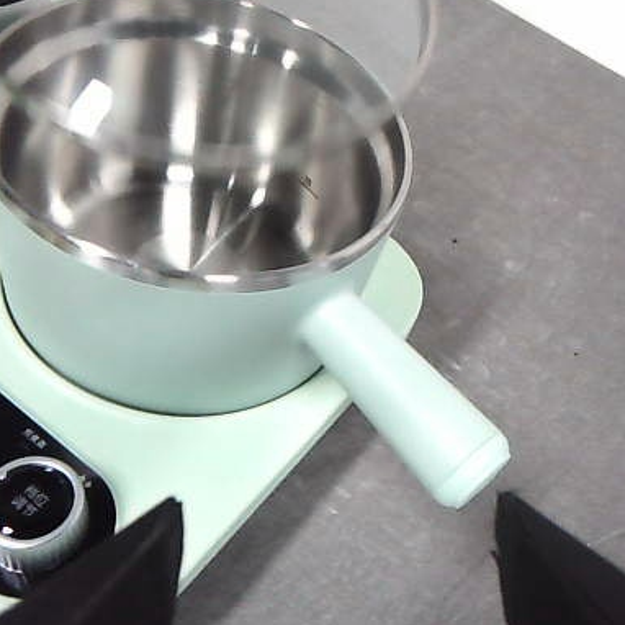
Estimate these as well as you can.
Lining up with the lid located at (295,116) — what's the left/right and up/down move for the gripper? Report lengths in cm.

1.9 centimeters left / 4.9 centimeters up

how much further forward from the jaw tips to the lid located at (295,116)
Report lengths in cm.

Approx. 21.8 centimeters

